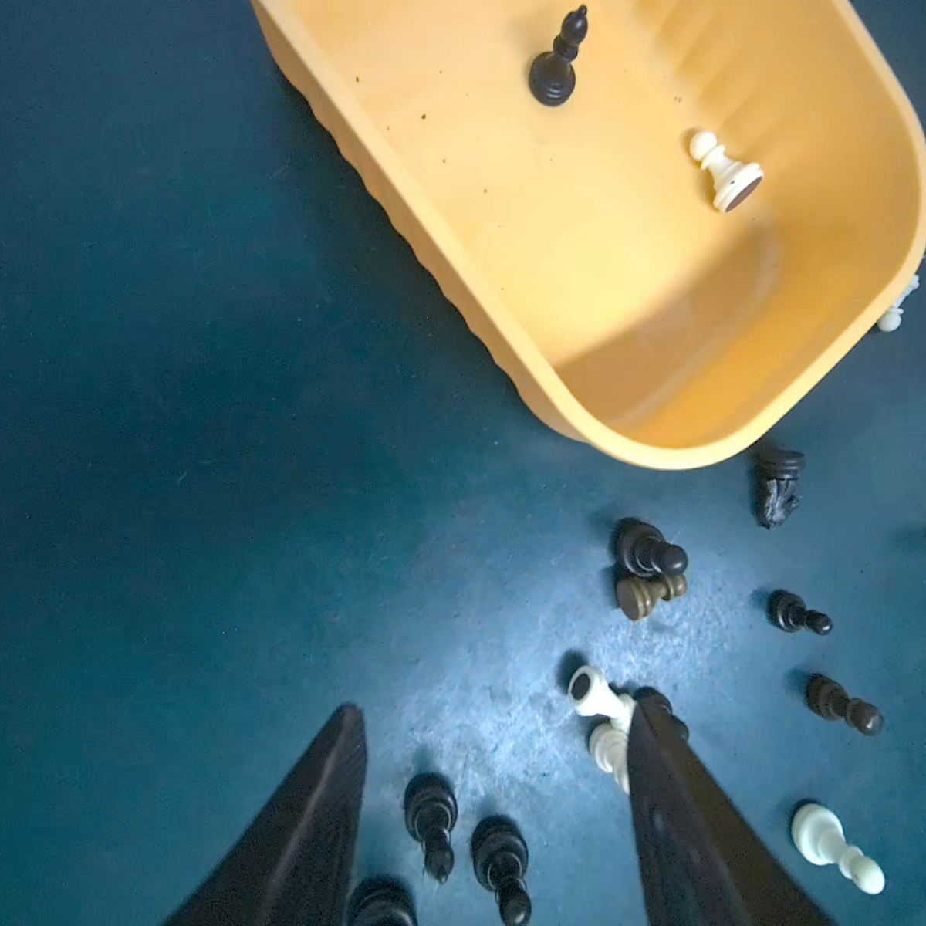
- From the camera's view, which side of the gripper is the black pawn seen at x=791, y=615 on, right or left?
[1] right
[2] left
- 1
- Would you be wrong to say the black pawn seen at x=791, y=615 is in neither the centre nor the left of the picture?
[1] no
[2] yes
- 1
